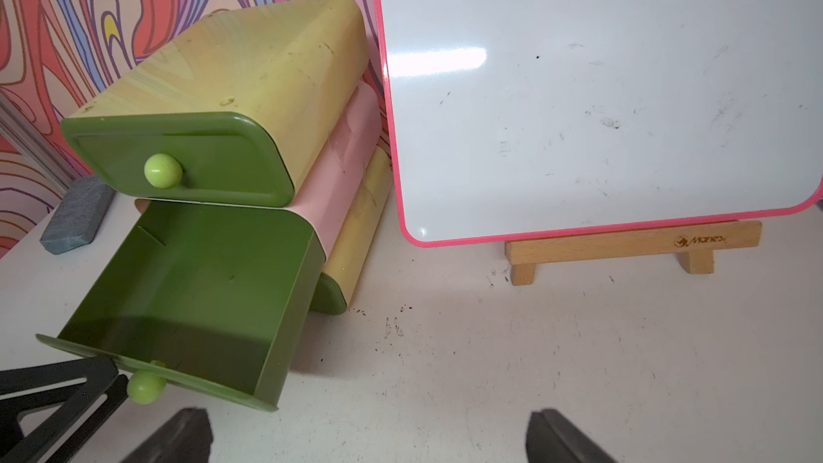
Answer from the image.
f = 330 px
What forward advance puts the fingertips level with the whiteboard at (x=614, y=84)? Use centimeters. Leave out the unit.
24.0
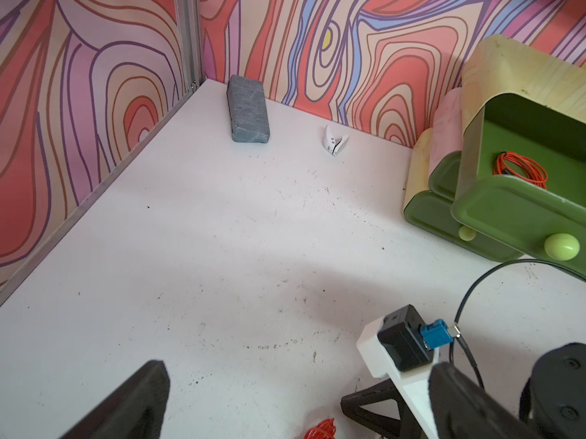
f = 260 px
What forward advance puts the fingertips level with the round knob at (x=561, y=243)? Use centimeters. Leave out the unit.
14.4
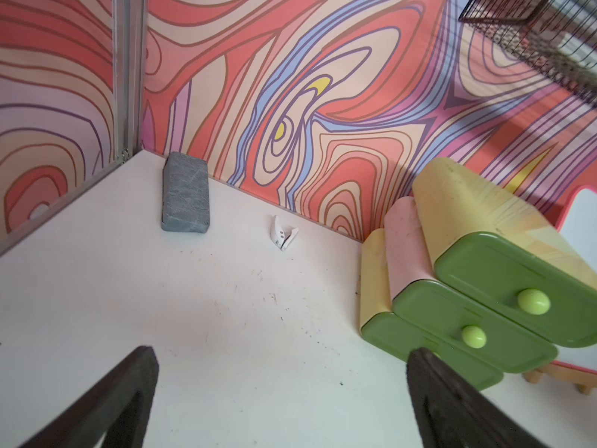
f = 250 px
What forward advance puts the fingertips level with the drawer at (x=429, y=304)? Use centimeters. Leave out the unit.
16.8
